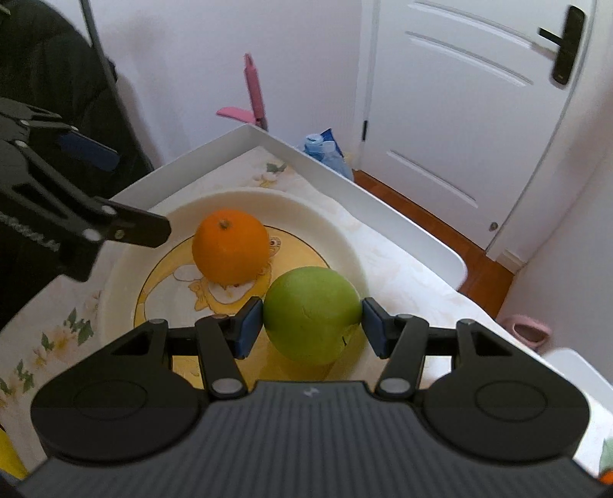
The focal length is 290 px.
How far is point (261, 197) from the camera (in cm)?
23.9
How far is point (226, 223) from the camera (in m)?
0.193
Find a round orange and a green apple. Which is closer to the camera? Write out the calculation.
Round orange: at (230, 246), depth ≈ 18.6 cm
Green apple: at (311, 307), depth ≈ 11.9 cm
Comparison: 11.9 < 18.6
Closer to the camera: green apple
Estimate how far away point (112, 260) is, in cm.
22.2
